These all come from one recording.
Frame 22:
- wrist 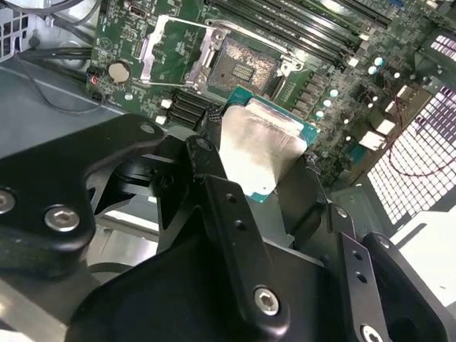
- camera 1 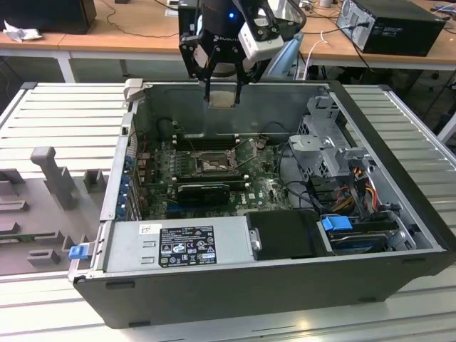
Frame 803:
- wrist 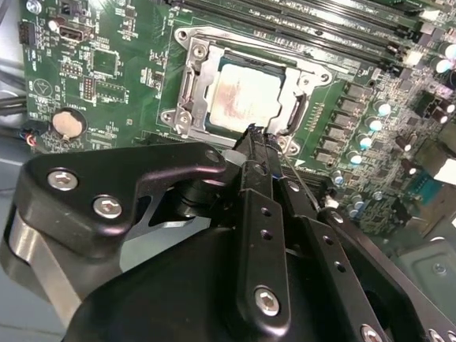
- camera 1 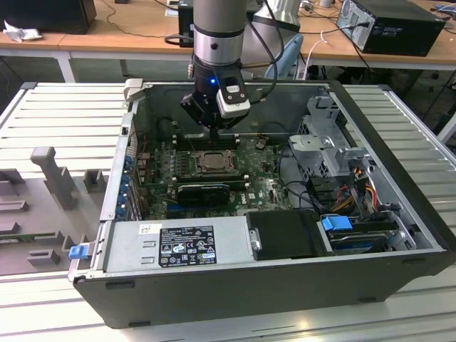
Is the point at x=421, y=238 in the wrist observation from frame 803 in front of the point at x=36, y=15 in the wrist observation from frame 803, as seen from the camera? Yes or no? no
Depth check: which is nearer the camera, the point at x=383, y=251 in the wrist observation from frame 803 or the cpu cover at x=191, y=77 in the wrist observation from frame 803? The cpu cover at x=191, y=77 in the wrist observation from frame 803 is nearer.
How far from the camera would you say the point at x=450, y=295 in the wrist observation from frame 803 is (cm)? About 18.6 centimeters.
